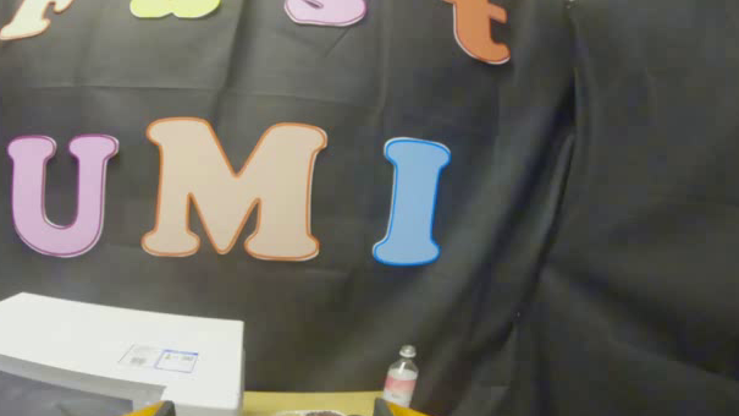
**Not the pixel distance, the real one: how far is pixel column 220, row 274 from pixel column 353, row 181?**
0.354 meters

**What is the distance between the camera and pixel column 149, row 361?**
0.377 meters

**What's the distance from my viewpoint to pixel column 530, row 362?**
0.926 meters

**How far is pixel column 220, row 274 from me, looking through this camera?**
0.737 meters

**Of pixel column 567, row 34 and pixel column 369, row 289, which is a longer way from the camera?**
Pixel column 567, row 34

